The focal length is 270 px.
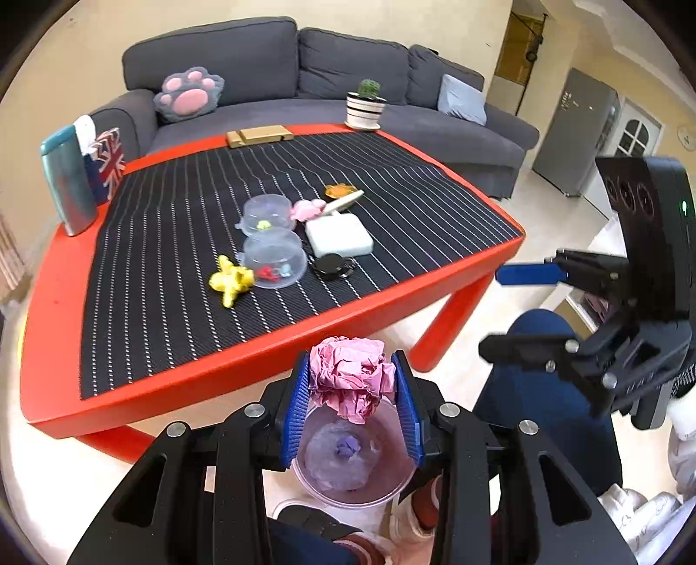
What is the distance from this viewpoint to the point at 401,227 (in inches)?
12.08

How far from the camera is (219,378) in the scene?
0.174m

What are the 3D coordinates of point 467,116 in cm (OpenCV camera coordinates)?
(74.2, -113.1, 130.3)

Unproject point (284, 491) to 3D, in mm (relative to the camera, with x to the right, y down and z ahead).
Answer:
(-146, 434, 458)

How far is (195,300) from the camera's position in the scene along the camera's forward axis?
0.645 feet

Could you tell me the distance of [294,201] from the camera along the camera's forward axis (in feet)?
1.006

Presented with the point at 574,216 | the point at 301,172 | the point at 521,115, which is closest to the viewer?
the point at 301,172

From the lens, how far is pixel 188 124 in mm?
646

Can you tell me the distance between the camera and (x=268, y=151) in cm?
41.2

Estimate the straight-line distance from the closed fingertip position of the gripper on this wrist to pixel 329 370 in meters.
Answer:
0.033

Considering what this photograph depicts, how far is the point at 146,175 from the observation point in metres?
0.329

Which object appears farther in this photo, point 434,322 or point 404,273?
point 434,322

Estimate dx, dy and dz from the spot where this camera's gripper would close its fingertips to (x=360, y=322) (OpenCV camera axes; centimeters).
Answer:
(0.8, -1.1, 9.3)

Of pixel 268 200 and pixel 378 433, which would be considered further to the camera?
pixel 378 433

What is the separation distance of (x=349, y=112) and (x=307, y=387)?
2.110ft

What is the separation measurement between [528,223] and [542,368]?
72.32 inches

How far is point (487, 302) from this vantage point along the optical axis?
3.004 ft

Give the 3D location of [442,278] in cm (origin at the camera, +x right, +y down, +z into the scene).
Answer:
(9.2, -1.6, 25.9)

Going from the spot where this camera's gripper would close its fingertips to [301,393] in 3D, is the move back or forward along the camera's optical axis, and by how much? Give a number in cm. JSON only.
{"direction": "back", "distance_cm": 3.8}

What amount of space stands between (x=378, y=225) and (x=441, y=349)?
43.3 cm

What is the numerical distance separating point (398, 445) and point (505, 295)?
803 mm

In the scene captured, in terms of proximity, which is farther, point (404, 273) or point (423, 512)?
point (423, 512)

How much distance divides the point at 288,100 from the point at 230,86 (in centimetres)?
27.4

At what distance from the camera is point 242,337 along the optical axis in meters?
0.184

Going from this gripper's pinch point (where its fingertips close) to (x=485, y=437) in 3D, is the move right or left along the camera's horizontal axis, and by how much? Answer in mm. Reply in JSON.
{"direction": "right", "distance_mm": 41}

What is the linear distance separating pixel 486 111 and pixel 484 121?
0.351 ft

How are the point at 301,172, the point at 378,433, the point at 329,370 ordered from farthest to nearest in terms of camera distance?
1. the point at 378,433
2. the point at 301,172
3. the point at 329,370
